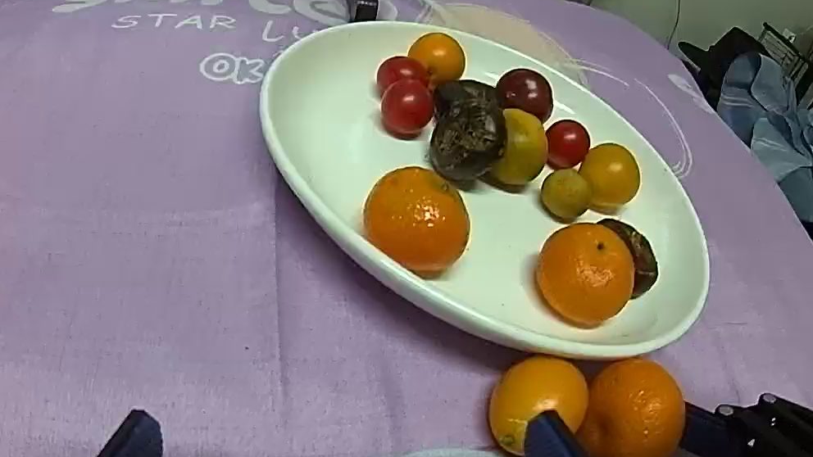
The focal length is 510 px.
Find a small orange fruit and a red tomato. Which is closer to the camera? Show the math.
Small orange fruit: at (415, 216), depth ~ 18.5 cm
Red tomato: at (406, 102), depth ~ 25.2 cm
Compare the depths: 18.5 < 25.2
Answer: small orange fruit
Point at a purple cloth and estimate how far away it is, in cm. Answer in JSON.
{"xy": [34, 224], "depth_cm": 18.6}
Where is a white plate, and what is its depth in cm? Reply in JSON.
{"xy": [320, 117], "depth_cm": 25.5}
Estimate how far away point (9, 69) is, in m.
0.25
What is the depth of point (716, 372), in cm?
21.5
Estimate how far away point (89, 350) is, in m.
0.16
